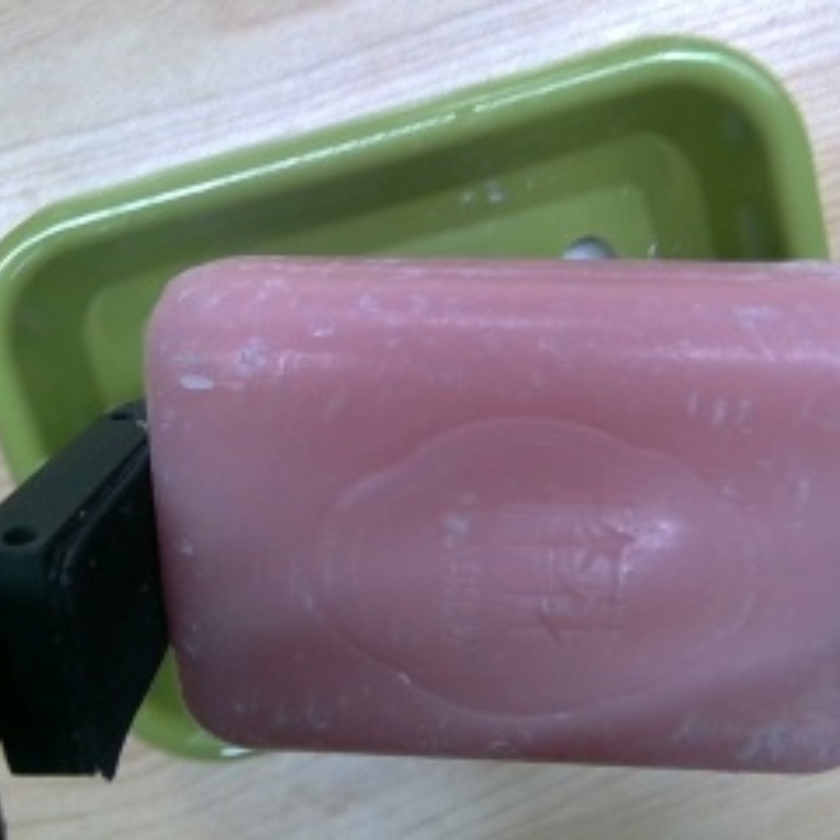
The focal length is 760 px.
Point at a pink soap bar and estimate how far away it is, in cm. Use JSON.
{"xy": [551, 484], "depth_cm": 6.7}
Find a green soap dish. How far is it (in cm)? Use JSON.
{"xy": [628, 152], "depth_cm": 13.0}
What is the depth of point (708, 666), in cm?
7.3
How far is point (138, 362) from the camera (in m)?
0.13
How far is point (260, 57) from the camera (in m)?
0.14
